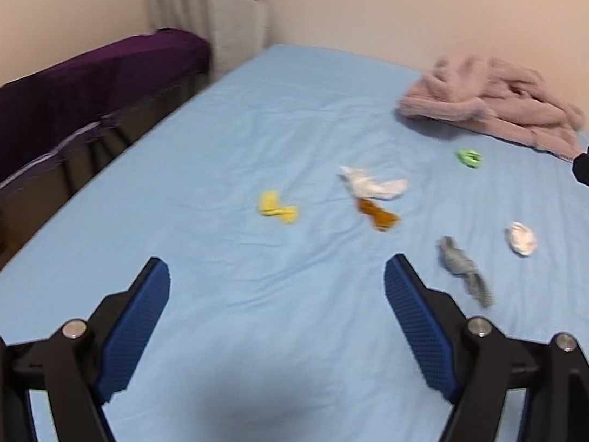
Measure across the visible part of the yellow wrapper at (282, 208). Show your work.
Real span ≈ 7.2 cm
Edges: (258, 199), (298, 214)
Apparent span = sqrt((298 - 258)^2 + (214 - 199)^2) = 43 px
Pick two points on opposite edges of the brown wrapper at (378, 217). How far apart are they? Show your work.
Real span ≈ 7.1 cm
Edges: (356, 205), (393, 226)
Apparent span = sqrt((393 - 356)^2 + (226 - 205)^2) = 43 px
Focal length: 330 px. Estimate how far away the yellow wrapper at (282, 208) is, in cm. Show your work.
Distance from the camera = focal length * real span / apparent span = 330 * 7.2 / 43 = 55.3 cm
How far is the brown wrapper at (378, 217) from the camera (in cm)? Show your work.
Distance from the camera = focal length * real span / apparent span = 330 * 7.1 / 43 = 54.5 cm
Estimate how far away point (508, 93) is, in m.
0.707
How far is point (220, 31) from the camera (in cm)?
102.7
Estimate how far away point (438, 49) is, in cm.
90.6
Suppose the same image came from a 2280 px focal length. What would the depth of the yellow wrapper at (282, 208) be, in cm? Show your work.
Distance from the camera = focal length * real span / apparent span = 2280 * 7.2 / 43 = 381.8 cm
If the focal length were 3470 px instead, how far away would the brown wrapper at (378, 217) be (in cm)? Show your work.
Distance from the camera = focal length * real span / apparent span = 3470 * 7.1 / 43 = 573.0 cm
